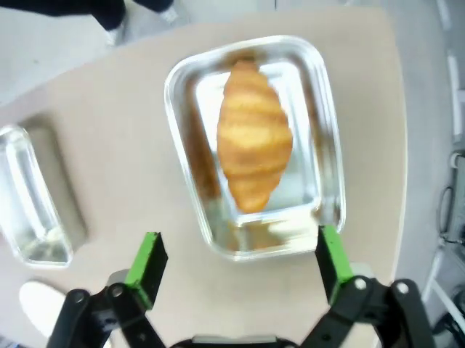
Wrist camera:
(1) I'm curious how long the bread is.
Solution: 13.9 cm
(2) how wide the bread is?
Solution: 6.4 cm
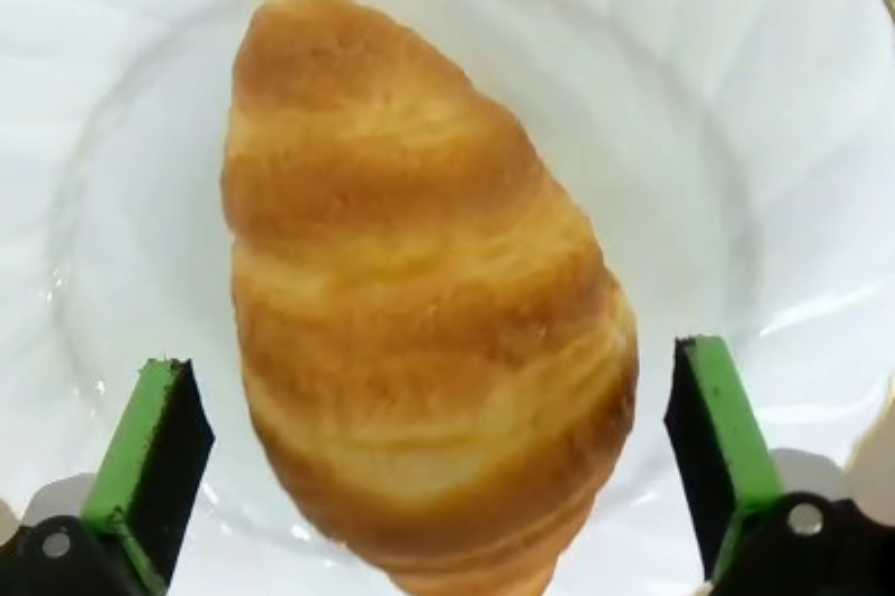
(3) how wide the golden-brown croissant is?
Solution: 6.4 cm
